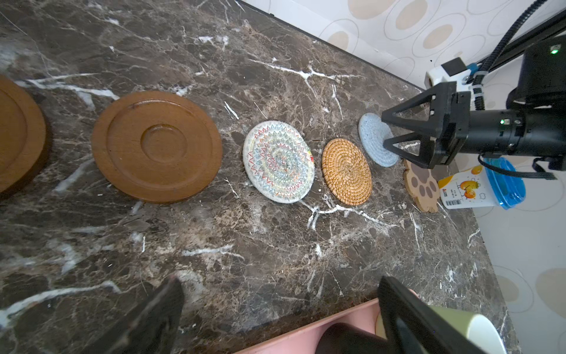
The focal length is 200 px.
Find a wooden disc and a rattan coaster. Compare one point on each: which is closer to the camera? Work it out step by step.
Wooden disc: pixel (156, 138), depth ≈ 19.5 cm
Rattan coaster: pixel (346, 172), depth ≈ 31.7 cm
Compare the depths: 19.5 < 31.7
Answer: wooden disc
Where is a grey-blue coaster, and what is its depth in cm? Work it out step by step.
Location: (374, 129)
Edges: (370, 113), (384, 166)
Span in the image = √((384 − 370)² + (166 − 113)²) = 55 px
Real span ≈ 10.6 cm
Distance = focal length × real span / span in the image = 200 × 10.6 / 55 = 38.5 cm
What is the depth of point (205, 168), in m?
0.208
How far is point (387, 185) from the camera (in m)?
0.367
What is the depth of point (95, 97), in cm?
18.7
